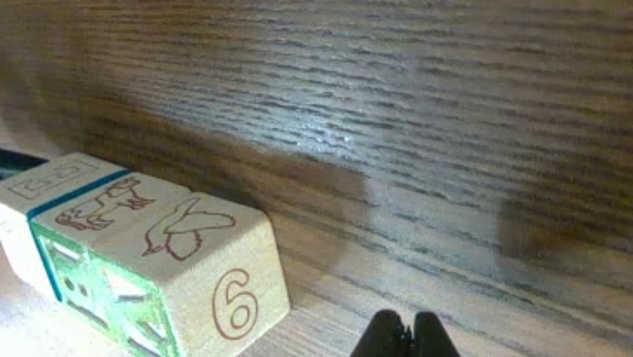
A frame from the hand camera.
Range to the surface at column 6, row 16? 199 mm
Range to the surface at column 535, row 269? 92 mm
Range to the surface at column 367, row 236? 118 mm
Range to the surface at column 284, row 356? 164 mm
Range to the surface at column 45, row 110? 208 mm
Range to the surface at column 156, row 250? 126 mm
